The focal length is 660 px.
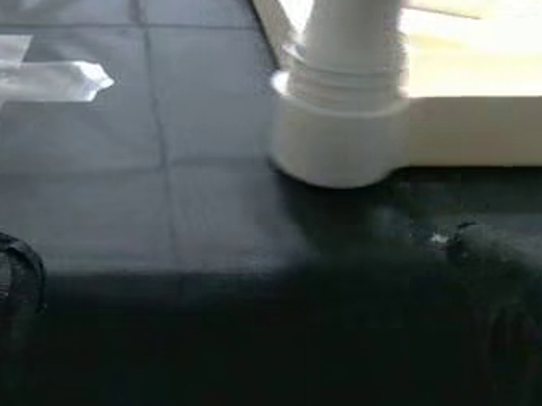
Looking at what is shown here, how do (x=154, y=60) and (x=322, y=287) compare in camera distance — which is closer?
(x=322, y=287)

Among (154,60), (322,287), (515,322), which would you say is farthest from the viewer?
(154,60)

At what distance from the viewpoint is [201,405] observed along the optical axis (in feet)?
0.807

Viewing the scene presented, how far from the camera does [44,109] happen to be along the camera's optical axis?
1.083ft

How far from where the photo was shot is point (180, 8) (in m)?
0.490

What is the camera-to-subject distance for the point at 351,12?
0.831 ft

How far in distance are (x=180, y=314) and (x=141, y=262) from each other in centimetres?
2.3

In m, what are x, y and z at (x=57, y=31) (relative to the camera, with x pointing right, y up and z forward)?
(-0.142, 0.114, 0.429)

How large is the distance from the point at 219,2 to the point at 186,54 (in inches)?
4.68

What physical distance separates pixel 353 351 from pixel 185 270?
0.225 ft

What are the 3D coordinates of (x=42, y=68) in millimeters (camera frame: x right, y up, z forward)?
(-133, 78, 376)

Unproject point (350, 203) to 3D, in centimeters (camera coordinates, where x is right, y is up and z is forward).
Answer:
(3.2, 0.0, 27.5)

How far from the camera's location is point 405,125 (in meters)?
0.281

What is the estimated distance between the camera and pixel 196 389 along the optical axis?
0.243 meters

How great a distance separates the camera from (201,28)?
1.501ft

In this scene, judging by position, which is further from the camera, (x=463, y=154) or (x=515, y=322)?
(x=463, y=154)

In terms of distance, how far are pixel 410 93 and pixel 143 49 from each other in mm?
200

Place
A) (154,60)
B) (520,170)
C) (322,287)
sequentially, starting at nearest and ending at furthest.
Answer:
1. (322,287)
2. (520,170)
3. (154,60)

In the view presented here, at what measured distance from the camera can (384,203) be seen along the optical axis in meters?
0.277

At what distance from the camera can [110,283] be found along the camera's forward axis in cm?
22.7

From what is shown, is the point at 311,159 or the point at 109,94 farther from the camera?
the point at 109,94

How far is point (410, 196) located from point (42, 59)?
23.7 cm

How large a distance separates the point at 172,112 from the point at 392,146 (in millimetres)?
119
